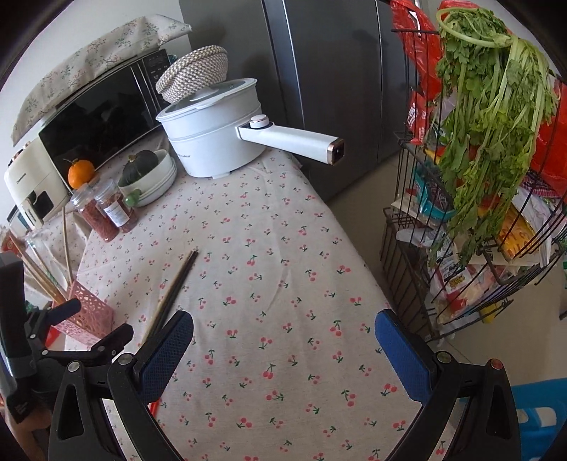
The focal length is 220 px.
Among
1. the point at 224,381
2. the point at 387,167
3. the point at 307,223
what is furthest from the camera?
the point at 387,167

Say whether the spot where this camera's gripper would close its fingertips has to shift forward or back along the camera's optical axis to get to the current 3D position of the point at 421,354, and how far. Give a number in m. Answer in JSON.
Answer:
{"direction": "back", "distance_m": 0.064}

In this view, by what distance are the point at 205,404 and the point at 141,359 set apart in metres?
0.187

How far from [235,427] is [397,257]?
42.5 centimetres

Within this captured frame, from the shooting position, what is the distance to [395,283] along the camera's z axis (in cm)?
45.8

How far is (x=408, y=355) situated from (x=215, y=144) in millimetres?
438

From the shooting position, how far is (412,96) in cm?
23.2

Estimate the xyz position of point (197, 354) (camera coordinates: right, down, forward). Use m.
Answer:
(-0.107, 0.128, 0.230)

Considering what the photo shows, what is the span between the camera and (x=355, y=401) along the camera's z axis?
16.9 cm

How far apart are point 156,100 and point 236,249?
543mm

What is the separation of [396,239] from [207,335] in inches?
15.41

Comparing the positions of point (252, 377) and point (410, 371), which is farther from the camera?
point (252, 377)

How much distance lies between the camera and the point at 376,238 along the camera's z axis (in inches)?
26.15

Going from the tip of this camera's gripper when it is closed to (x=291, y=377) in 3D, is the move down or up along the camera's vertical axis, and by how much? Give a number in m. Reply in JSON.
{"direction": "down", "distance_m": 0.096}

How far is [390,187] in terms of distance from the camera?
31.48 inches

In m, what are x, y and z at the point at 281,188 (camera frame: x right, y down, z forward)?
(-0.006, -0.114, 0.394)

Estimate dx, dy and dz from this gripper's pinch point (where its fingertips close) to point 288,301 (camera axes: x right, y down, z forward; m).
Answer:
(0.004, 0.026, 0.128)

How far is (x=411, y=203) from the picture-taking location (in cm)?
36.9

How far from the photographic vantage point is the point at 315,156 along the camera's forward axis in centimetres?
29.8

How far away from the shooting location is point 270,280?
28.1 cm

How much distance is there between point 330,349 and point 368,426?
0.098 meters

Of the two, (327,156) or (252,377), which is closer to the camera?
(252,377)

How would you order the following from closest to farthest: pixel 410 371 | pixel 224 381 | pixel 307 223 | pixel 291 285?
pixel 410 371
pixel 224 381
pixel 291 285
pixel 307 223

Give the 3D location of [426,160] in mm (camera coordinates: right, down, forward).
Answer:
(199, -126, 243)

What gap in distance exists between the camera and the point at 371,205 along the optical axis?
2.456 ft

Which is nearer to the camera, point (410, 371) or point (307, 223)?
point (410, 371)

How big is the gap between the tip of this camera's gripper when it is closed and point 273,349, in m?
0.120
